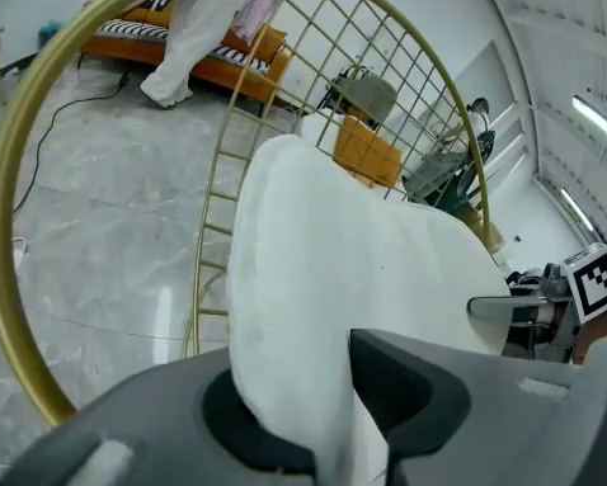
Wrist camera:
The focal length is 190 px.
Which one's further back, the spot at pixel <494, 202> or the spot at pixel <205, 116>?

The spot at pixel <494, 202> is farther.

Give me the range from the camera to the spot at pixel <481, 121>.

About 1.34 m.

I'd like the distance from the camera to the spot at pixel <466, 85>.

Somewhere near 1.59 m.

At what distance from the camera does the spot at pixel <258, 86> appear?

Maybe 1.16 m.

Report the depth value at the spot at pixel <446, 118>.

Looks like 2.04 m.

